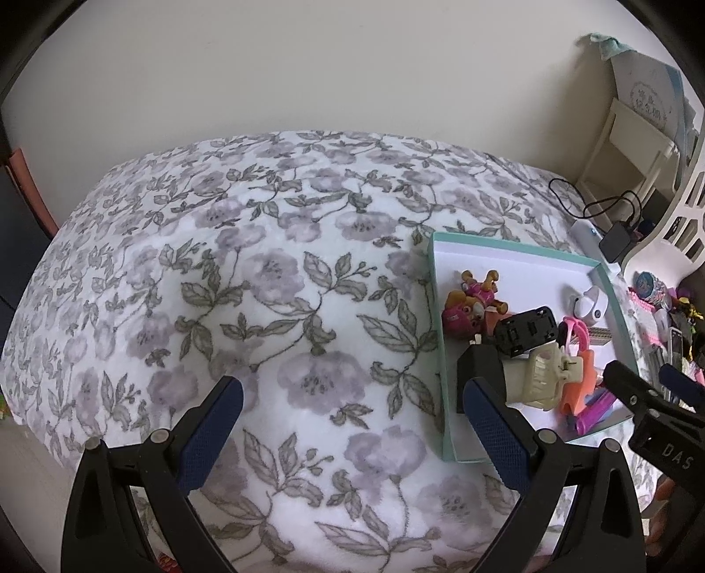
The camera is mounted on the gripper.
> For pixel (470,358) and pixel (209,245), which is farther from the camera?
pixel (209,245)
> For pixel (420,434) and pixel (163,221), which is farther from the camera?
pixel (163,221)
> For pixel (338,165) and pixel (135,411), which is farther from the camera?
pixel (338,165)
